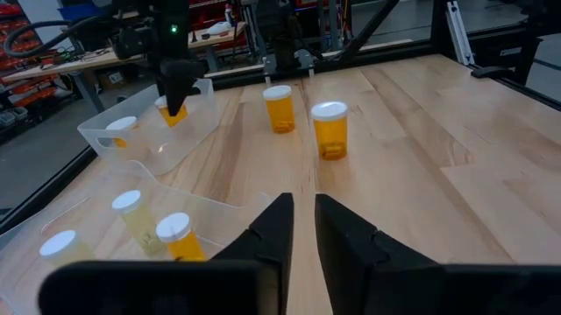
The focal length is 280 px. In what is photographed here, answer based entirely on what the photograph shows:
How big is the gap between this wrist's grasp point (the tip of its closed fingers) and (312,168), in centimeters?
26.2

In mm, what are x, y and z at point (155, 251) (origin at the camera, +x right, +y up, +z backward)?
(-130, -93, -290)

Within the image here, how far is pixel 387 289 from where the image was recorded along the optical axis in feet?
0.166

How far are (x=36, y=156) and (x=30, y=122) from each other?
42.23 inches

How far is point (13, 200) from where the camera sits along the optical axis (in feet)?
7.342

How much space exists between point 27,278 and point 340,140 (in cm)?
37.4

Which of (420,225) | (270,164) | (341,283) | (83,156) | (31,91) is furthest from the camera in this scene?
(31,91)

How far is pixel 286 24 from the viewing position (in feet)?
2.052

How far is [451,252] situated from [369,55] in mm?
572

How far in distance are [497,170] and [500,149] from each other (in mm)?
47

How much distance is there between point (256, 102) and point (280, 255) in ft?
1.846

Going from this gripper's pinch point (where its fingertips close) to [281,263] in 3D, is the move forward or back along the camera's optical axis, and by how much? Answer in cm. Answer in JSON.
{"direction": "back", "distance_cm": 4.7}

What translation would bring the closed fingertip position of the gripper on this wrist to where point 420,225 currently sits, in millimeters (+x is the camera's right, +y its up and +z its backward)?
(119, -42, -156)

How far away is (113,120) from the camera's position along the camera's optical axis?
1.523 feet

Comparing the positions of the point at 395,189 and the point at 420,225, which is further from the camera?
the point at 395,189

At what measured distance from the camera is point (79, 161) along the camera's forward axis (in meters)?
0.488

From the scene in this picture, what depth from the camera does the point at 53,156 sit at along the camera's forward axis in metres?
2.833

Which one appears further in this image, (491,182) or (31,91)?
(31,91)

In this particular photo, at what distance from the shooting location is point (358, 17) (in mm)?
4188

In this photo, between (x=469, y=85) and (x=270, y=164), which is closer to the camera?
(x=270, y=164)

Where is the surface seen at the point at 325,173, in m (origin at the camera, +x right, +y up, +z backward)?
(0.054, -0.016, -0.356)

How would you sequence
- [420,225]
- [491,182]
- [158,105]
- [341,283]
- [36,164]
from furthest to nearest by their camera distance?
[36,164]
[158,105]
[491,182]
[420,225]
[341,283]

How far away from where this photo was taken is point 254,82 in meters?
0.724

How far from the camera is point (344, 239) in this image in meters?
0.071

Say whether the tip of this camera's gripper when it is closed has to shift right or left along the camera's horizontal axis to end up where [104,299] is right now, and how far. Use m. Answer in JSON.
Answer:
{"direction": "left", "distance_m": 0.033}

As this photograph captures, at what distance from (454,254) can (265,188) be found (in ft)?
0.676

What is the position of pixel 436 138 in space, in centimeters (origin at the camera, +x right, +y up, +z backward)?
(20.7, 3.0, -37.9)
